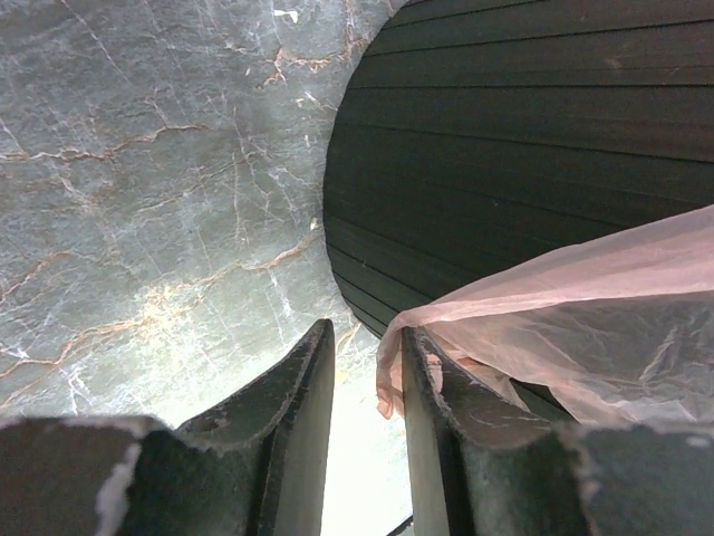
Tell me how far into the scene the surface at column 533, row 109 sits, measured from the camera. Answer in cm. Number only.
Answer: 11
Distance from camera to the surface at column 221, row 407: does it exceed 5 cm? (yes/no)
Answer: yes
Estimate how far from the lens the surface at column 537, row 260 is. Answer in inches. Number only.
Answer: 4
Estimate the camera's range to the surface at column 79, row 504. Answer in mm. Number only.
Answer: 30
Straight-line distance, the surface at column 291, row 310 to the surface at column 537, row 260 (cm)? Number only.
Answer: 11
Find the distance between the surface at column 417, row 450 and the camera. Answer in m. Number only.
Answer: 0.10
